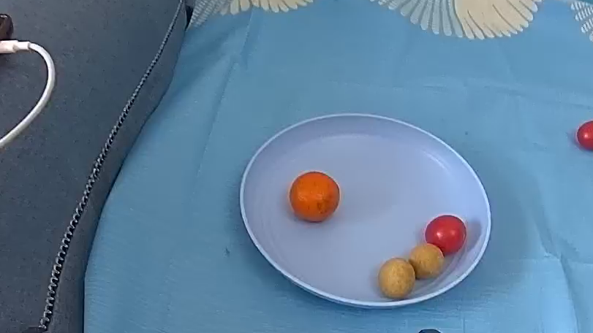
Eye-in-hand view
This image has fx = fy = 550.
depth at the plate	0.445 m
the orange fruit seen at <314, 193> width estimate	0.039 m
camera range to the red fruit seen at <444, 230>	0.387 m
